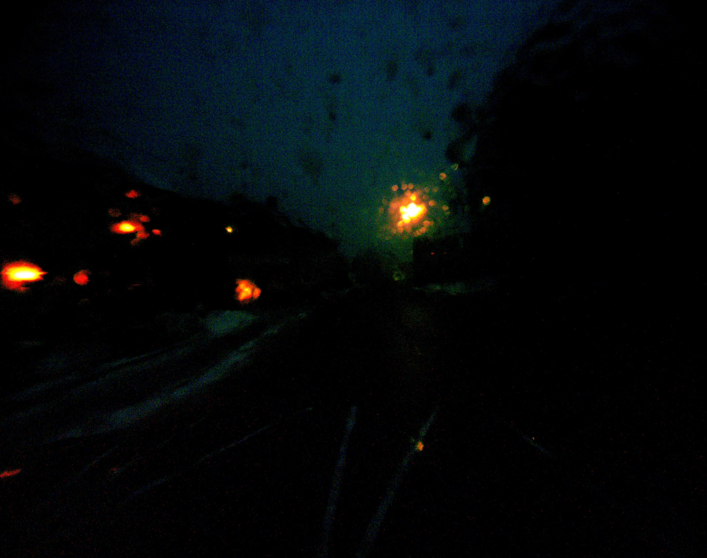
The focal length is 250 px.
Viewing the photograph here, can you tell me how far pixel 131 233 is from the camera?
1344cm

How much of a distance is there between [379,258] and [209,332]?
61.1 meters

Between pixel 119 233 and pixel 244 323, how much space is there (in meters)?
9.58

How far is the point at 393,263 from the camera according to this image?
242 ft

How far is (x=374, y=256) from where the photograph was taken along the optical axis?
2681 inches

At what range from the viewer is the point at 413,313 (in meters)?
11.5

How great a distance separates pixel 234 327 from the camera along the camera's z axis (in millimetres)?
8708

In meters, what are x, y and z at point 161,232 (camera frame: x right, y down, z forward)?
(-10.25, -2.63, 13.15)

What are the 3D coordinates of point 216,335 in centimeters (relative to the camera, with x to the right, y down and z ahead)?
(-401, 155, 717)

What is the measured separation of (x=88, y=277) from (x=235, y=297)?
6.40 meters

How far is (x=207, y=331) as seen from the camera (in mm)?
8394

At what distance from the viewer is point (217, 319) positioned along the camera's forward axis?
31.9 feet

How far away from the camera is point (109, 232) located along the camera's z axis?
12.0 m

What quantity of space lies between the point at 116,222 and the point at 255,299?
27.0 ft

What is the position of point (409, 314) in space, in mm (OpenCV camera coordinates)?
(2451, 1471, 11238)

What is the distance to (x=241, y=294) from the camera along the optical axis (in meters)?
16.2
